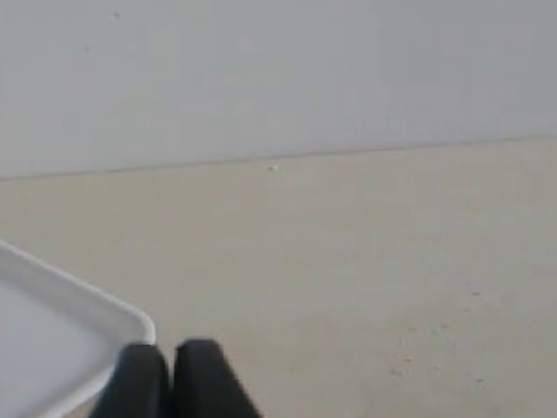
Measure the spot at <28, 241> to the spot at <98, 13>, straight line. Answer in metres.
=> Around 0.167 m
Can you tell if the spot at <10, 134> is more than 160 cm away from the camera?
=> Nope
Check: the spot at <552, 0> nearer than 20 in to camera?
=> Nope
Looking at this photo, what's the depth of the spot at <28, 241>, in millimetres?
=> Around 591 mm
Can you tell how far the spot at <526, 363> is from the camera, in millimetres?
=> Around 487 mm
